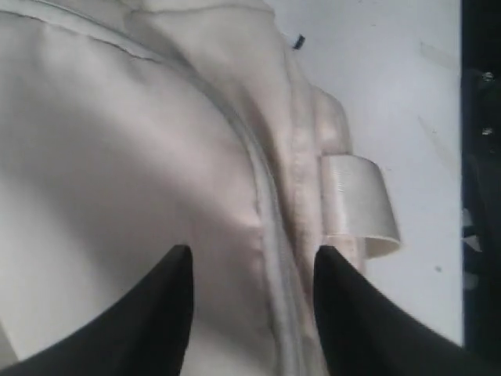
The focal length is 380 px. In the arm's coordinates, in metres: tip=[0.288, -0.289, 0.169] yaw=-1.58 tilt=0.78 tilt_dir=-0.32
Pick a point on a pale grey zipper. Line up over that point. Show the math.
Pale grey zipper: pixel (270, 236)
Where the gripper would land: (226, 284)
Offset right in the picture ≈ 0.018 m
Offset up in the picture ≈ 0.019 m
Picture right, in the arm's axes = (cos(yaw), sin(yaw)) = (cos(-1.58), sin(-1.58)) = (-0.009, -1.000)
Picture up, in the arm's axes = (-sin(yaw), cos(yaw)) = (1.000, -0.009)
Move = offset right · picture right + offset up · picture up = 0.018 · (-0.009, -1.000) + 0.019 · (1.000, -0.009) = (0.019, -0.018) m
New position = tip + move = (0.288, -0.289) + (0.019, -0.018) = (0.307, -0.307) m
Distance to move = √(0.019² + (-0.018)²) = 0.026 m
Lined up before moving (within 0.02 m)? 0.026 ≥ 0.02, so no
